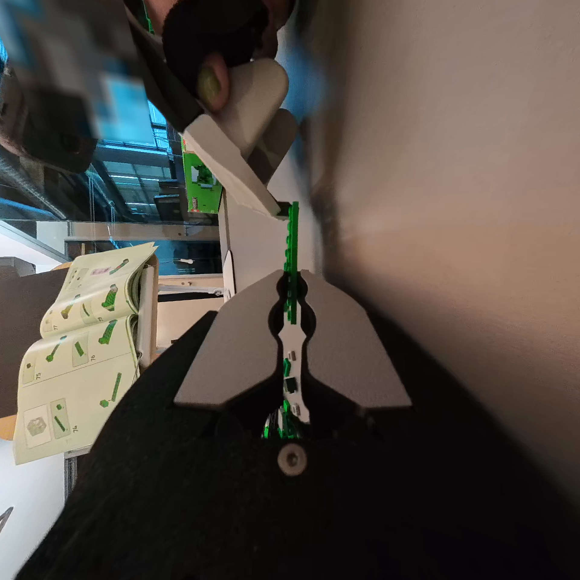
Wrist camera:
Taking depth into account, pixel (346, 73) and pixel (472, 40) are 0.06 m apart.
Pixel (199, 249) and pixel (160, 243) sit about 0.58 m from each other.
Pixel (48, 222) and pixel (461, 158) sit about 4.45 m from each other.
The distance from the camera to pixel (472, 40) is 0.06 m.
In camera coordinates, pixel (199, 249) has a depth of 3.94 m.
